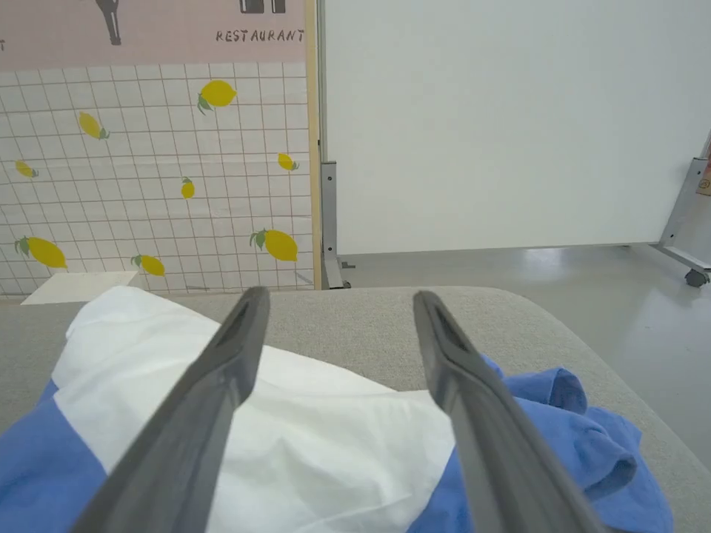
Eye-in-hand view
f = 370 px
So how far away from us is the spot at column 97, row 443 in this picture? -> About 179 mm
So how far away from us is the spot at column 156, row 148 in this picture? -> About 773 mm
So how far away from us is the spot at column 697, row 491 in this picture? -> About 272 mm
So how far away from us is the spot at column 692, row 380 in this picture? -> About 817 mm
